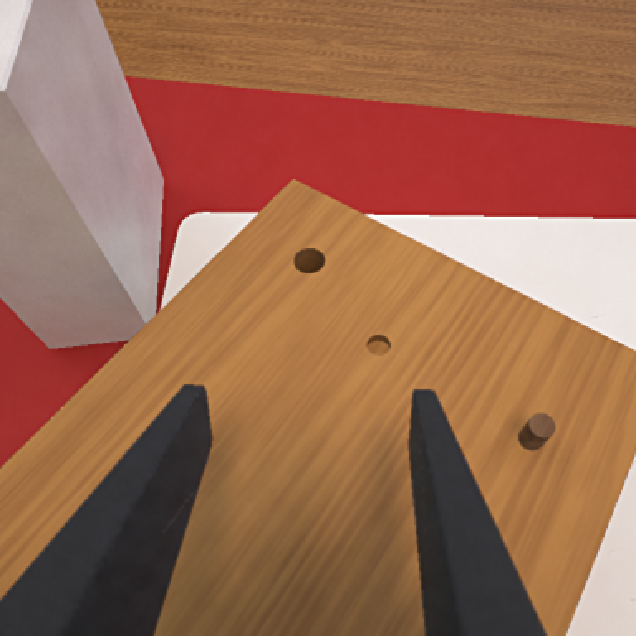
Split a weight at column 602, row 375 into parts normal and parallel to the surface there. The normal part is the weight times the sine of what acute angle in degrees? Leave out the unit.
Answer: 90
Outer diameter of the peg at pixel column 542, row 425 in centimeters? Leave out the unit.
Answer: 0.8
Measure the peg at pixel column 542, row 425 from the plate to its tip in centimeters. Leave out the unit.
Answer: 1.2
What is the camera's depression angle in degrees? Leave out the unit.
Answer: 58
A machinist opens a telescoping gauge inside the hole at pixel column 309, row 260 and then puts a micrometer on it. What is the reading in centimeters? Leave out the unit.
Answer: 1.2
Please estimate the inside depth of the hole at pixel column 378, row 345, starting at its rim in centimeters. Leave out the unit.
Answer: 0.4
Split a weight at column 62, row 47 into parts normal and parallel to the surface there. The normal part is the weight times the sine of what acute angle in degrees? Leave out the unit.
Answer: 0
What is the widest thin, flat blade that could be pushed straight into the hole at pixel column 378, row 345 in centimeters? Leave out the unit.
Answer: 0.8
